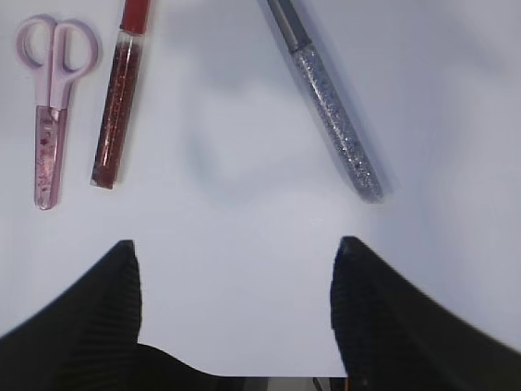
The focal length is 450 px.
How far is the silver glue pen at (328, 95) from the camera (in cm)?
24.4
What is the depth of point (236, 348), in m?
0.301
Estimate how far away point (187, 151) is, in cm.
28.3
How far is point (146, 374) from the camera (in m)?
0.317
